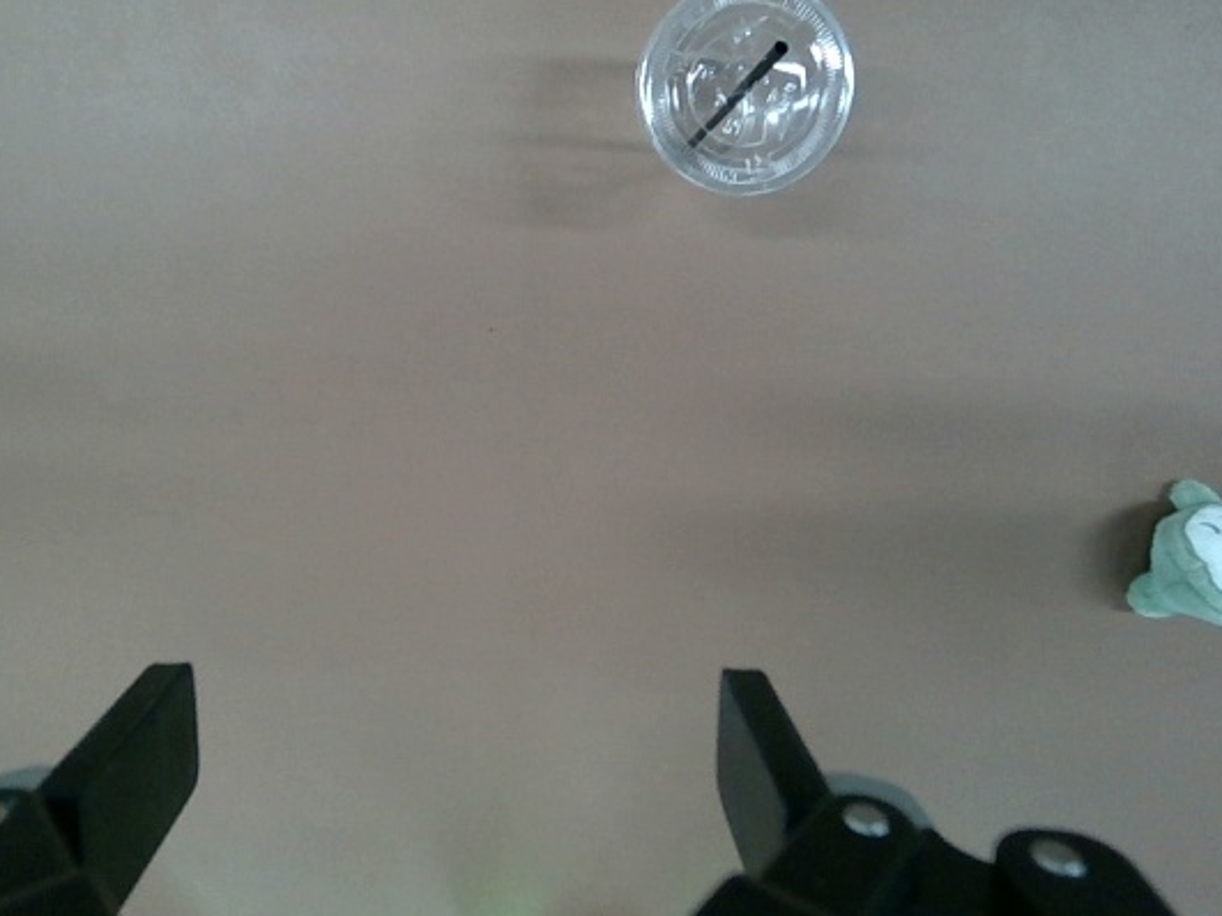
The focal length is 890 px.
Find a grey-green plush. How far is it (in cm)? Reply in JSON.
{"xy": [1200, 560], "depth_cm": 53.7}
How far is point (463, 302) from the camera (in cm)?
58.5
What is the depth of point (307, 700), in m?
0.653
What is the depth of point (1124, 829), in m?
0.638
